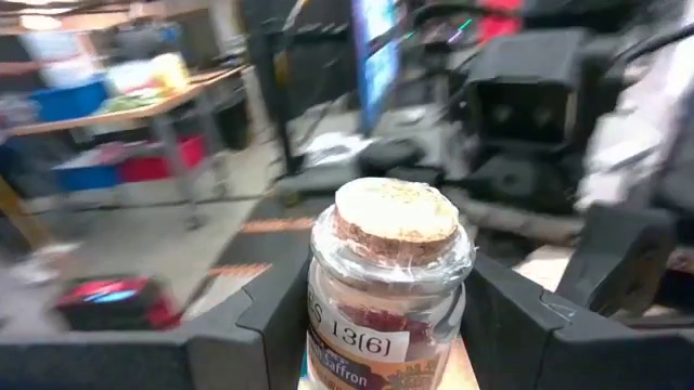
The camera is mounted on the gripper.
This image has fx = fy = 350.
Q1. Up or down, and how much, to bring the fingers in line with the jar near column 392, row 245 in the wrist camera picture (cm)?
A1. Jog 2.2 centimetres up.

